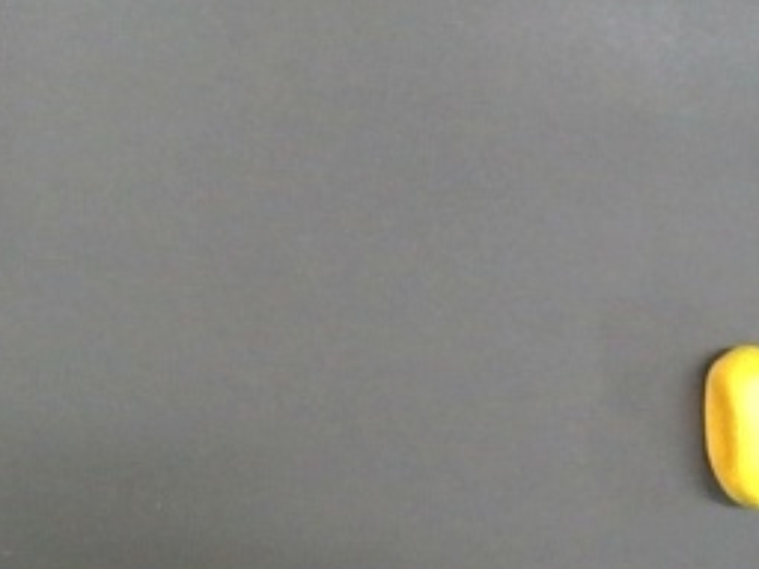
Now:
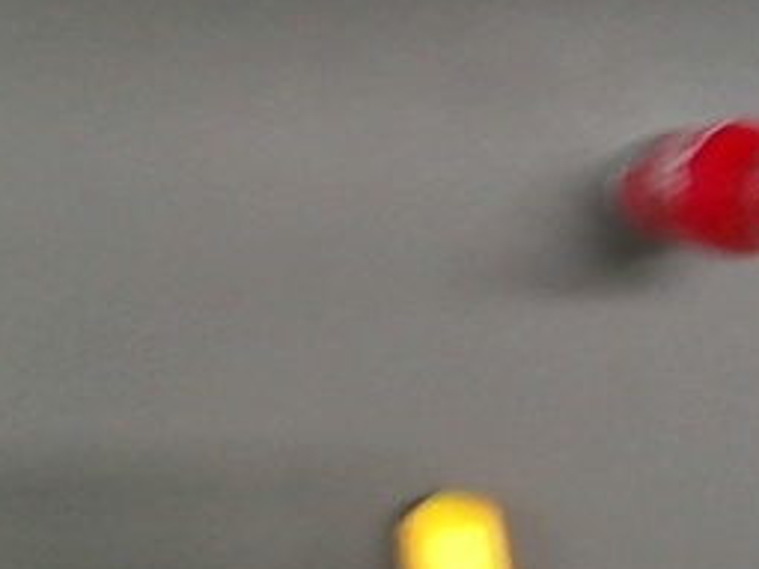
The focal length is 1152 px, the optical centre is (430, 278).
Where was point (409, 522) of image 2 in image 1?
[720, 367]
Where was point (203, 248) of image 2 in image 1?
[553, 108]
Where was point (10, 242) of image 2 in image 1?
[382, 90]
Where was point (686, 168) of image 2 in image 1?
out of view
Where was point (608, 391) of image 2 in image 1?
out of view
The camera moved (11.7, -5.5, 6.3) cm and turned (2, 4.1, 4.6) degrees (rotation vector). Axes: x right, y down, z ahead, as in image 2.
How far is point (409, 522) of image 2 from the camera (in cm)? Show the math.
Match in image 1: (720, 367)
Lens distortion: small
With the camera's turn undone = (720, 367) rotated by (-2, -4.1, -4.6) degrees = (642, 386)
Disparity in x = 642 - 409 = 233 px
Pixels from centre = 642 - 430 = 212 px
Depth = (focal length * move right - pixels from centre * move ahead) / disparity = (1152 * 11.7 - 212 * 6.3) / 233 = (13478.4 - 1335.6) / 233 = 12142.8 / 233 = 52.1 cm
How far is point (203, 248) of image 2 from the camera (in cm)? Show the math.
Match in image 1: (553, 108)
Lens distortion: small
With the camera's turn undone = (553, 108) rotated by (-2, -4.1, -4.6) degrees = (458, 144)
Disparity in x = 458 - 203 = 255 px
Pixels from centre = 458 - 430 = 28 px
Depth = (focal length * move right - pixels from centre * move ahead) / disparity = (1152 * 11.7 - 28 * 6.3) / 255 = (13478.4 - 176.4) / 255 = 13302 / 255 = 52.2 cm
